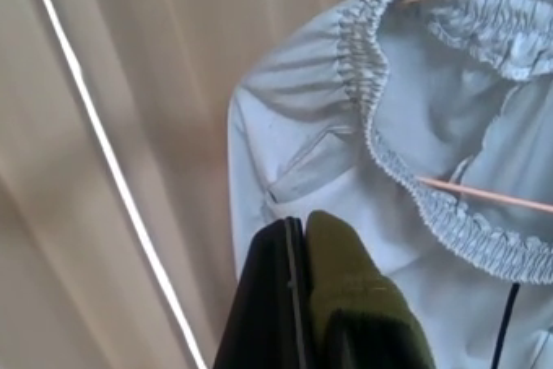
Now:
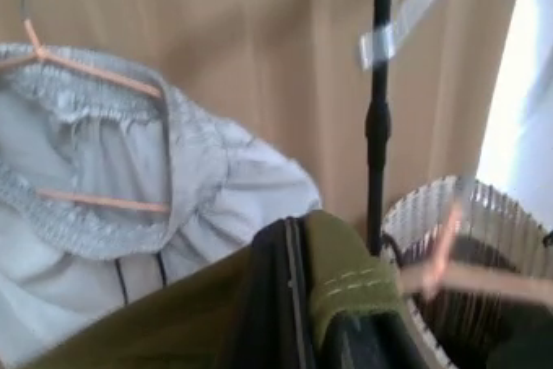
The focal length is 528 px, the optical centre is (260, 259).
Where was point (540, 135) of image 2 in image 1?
out of view
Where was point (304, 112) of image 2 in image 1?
out of view
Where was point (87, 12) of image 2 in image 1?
out of view
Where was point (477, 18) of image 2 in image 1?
out of view
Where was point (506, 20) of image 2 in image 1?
out of view
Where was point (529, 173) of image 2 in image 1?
out of view
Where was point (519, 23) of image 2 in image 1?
out of view
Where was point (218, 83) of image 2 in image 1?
out of view
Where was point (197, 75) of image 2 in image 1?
out of view
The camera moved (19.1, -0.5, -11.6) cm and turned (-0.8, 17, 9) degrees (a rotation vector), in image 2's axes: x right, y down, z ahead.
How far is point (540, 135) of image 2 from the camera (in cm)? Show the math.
Match in image 1: out of view, so can't triangulate
Estimated depth ≈ 133.5 cm
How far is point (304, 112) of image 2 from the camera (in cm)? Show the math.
Match in image 1: out of view, so can't triangulate
Estimated depth ≈ 87.8 cm
